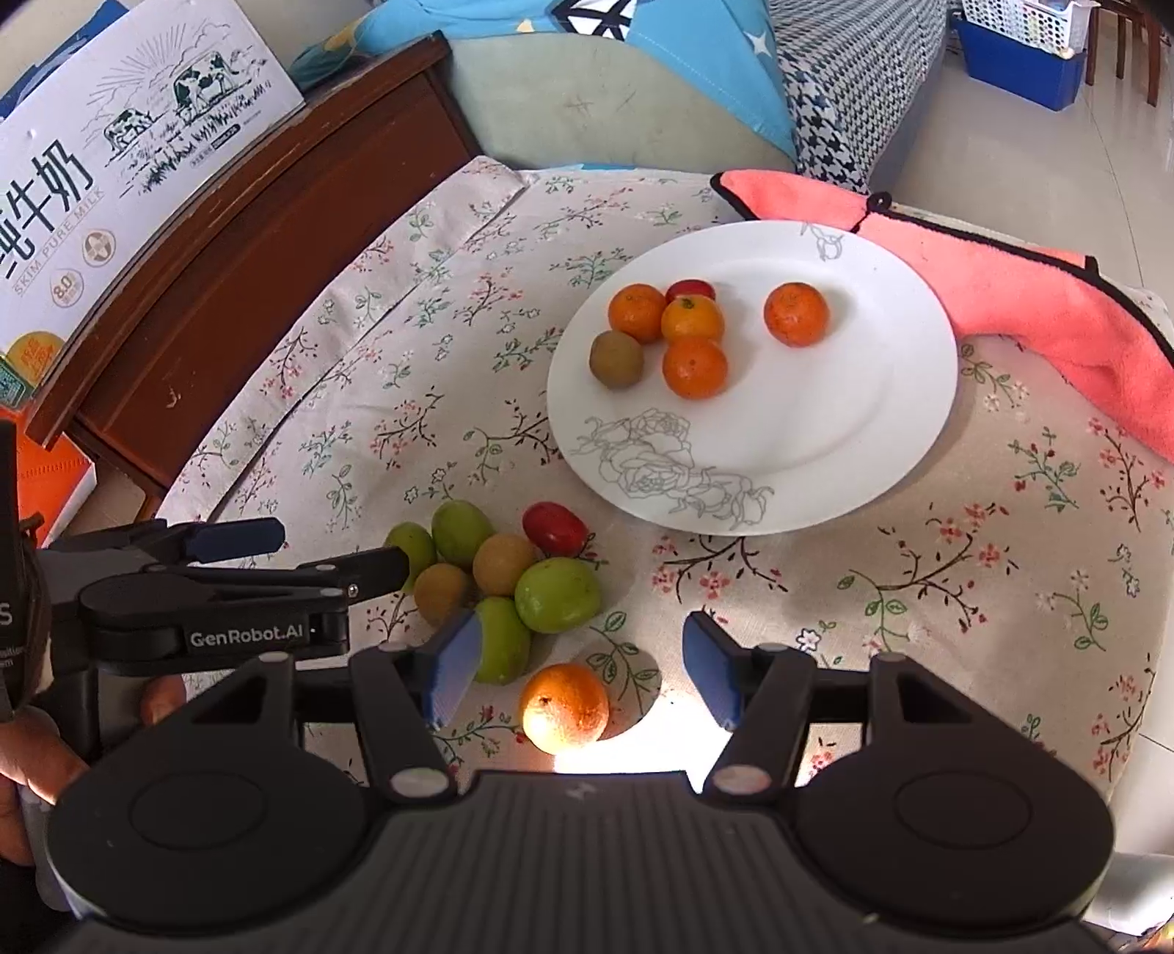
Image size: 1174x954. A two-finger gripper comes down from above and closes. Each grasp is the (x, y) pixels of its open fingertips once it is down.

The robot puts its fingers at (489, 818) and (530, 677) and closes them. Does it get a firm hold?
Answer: No

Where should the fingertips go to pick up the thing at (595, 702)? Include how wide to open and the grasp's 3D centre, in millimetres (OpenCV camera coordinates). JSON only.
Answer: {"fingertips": [[543, 779], [604, 646]], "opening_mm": 57, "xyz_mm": [-2, 83, 196]}

